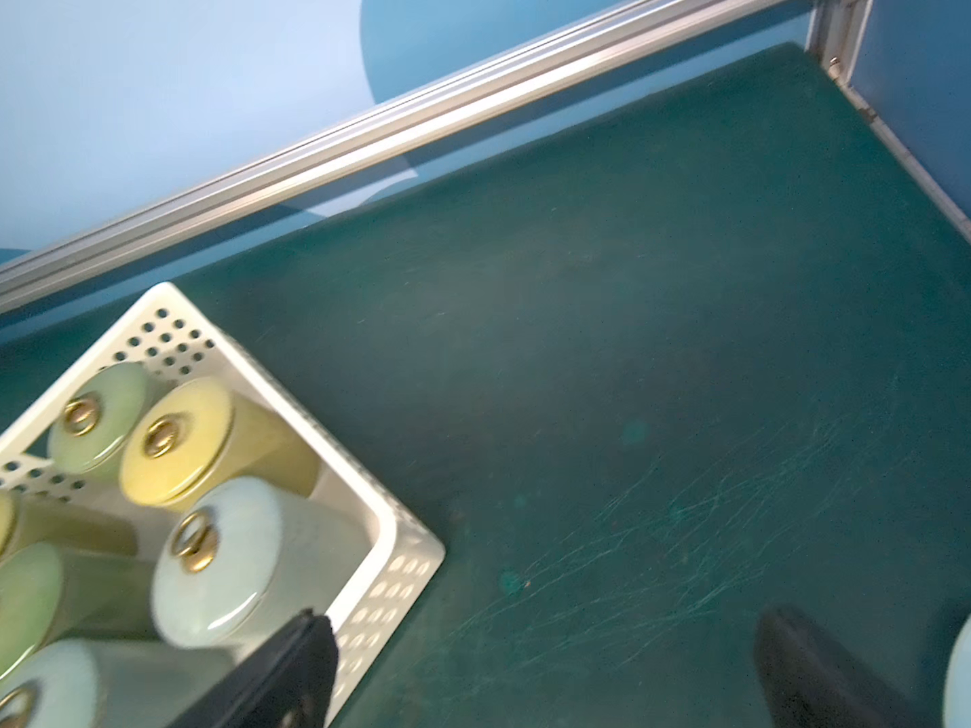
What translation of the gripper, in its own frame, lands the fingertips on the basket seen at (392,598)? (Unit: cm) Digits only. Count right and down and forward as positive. -8.3, 12.8, 12.1
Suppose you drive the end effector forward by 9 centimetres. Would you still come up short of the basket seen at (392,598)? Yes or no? yes
